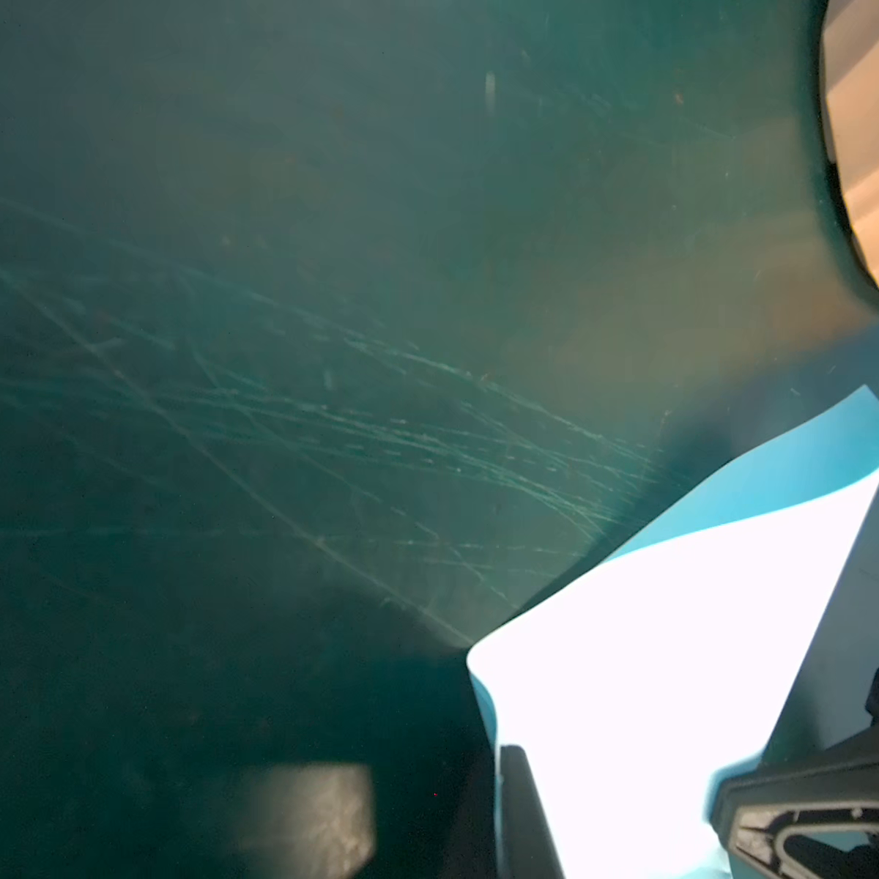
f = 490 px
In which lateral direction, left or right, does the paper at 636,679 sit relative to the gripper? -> right
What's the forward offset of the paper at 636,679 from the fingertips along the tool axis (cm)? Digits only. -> 2.2
